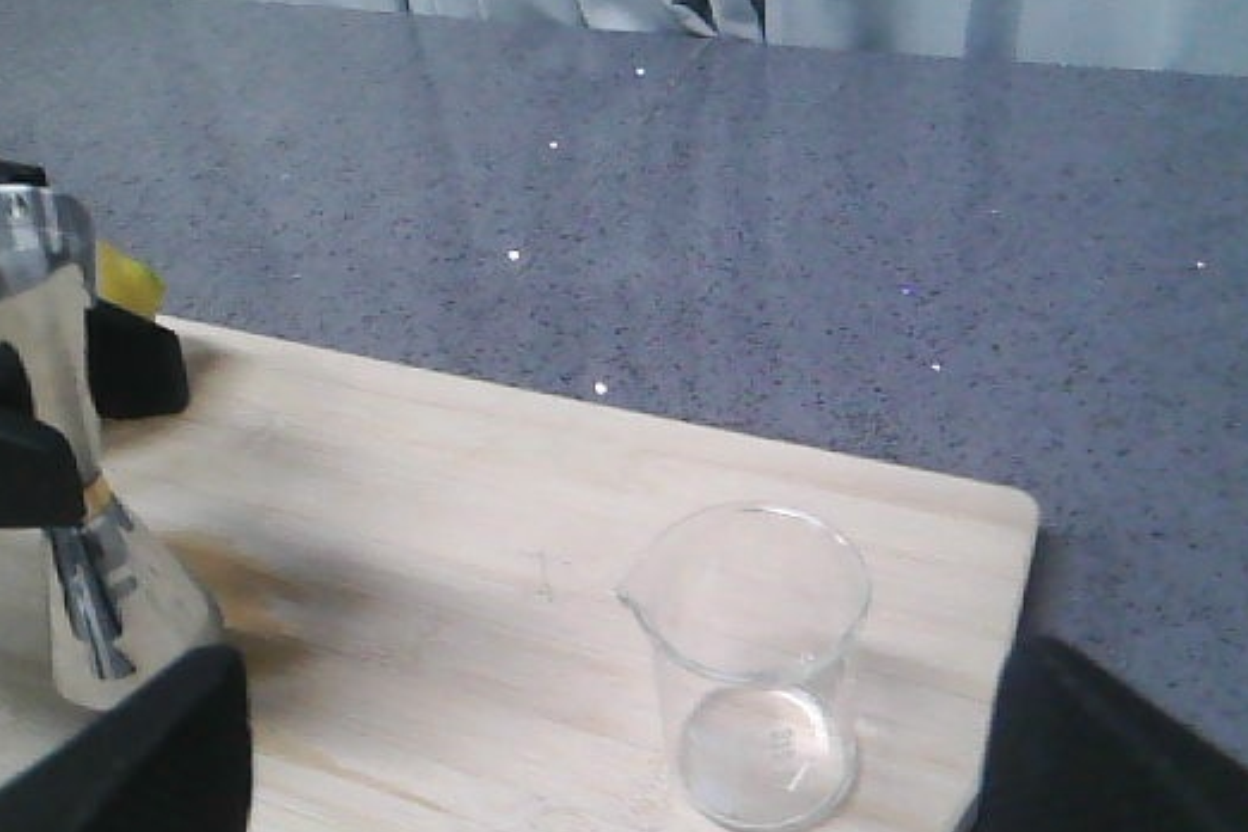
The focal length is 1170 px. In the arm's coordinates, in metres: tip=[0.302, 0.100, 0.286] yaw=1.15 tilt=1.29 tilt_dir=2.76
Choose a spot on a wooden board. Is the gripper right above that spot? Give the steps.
Wooden board: at (414, 539)
Spot straight below the gripper: below the image
Error right in the image ≈ -0.085 m
Error up in the image ≈ 0.189 m
Image right, in the arm's axes = (cos(yaw), sin(yaw)) = (cos(1.15), sin(1.15)) = (0.408, 0.913)
Image up, in the arm's axes = (-sin(yaw), cos(yaw)) = (-0.913, 0.408)
Move = error right × image right + error up × image up = -0.085 × (0.408, 0.913) + 0.189 × (-0.913, 0.408) = (-0.207, 0.000) m
Target = tip + move = (0.302, 0.100) + (-0.207, 0.000) = (0.095, 0.100) m
Distance to move = √((-0.207)² + 0.000²) = 0.207 m
Lined up (within 0.02 m)? 0.207 ≥ 0.02, so no
